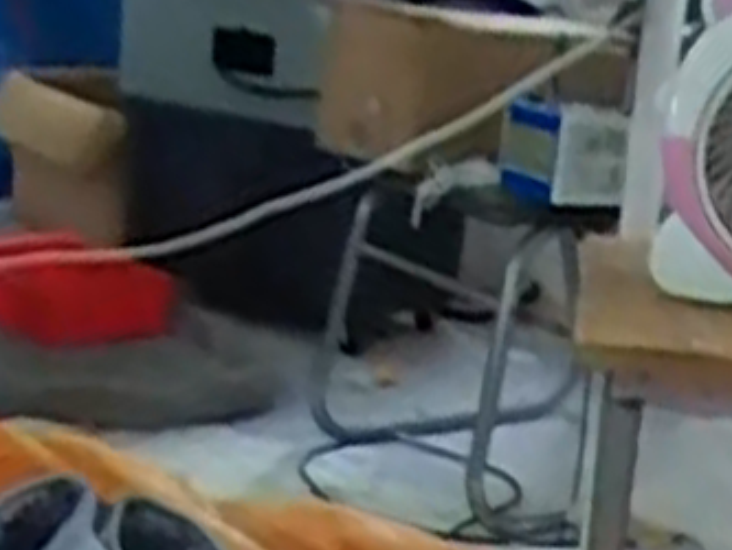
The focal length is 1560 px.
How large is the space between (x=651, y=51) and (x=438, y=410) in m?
1.222

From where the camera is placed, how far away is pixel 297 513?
1414mm

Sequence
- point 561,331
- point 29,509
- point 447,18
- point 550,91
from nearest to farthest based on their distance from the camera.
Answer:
1. point 29,509
2. point 550,91
3. point 447,18
4. point 561,331

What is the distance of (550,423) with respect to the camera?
7.902 feet

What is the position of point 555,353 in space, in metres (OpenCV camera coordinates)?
(0.302, 0.125, 2.476)

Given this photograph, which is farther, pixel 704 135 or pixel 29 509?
pixel 704 135

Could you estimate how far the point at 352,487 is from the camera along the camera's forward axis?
2179 mm

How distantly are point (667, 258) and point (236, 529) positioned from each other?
48.5 centimetres

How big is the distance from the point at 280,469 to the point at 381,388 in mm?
258

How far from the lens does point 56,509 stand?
3.030 ft

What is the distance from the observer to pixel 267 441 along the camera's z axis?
2.350 meters

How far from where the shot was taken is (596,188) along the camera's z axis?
185.4 cm

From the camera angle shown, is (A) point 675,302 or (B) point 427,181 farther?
(B) point 427,181

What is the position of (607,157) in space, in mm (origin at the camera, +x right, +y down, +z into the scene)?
(290, -141, 1855)

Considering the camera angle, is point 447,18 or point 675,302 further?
point 447,18

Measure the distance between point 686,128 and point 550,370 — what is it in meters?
1.324

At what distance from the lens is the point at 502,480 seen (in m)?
2.138

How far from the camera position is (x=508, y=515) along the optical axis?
2.082 meters

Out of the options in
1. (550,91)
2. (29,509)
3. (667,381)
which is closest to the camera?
(29,509)

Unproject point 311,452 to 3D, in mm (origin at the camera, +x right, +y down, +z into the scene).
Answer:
(-81, 261, 2312)

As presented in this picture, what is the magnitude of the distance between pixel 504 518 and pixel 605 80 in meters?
0.606

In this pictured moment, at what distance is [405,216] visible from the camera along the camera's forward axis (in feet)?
7.099

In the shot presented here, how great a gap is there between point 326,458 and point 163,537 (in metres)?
1.160
